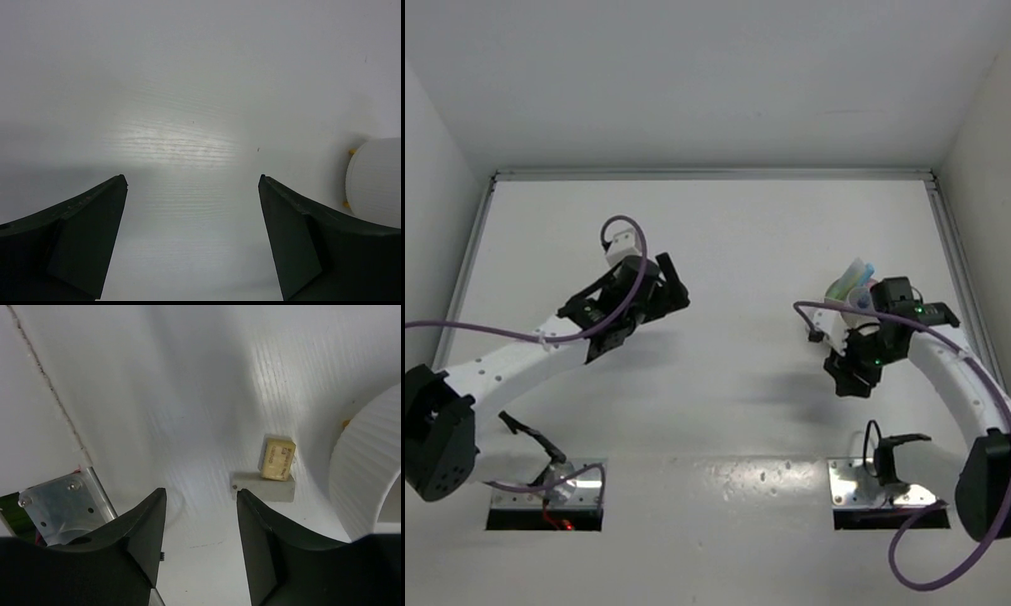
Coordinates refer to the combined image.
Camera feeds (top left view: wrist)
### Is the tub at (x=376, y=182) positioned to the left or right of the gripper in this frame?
right

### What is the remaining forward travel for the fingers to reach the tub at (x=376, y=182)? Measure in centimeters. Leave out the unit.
10.2

